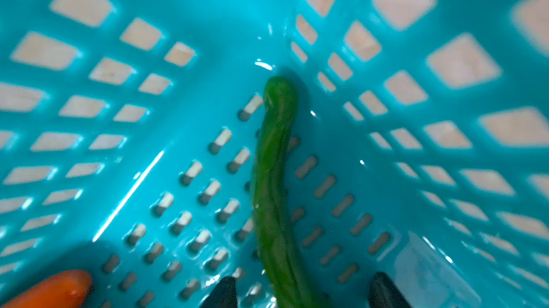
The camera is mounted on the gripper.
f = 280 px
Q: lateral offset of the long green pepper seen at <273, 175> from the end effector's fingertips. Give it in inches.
left 0.3
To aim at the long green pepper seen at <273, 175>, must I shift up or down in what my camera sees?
up
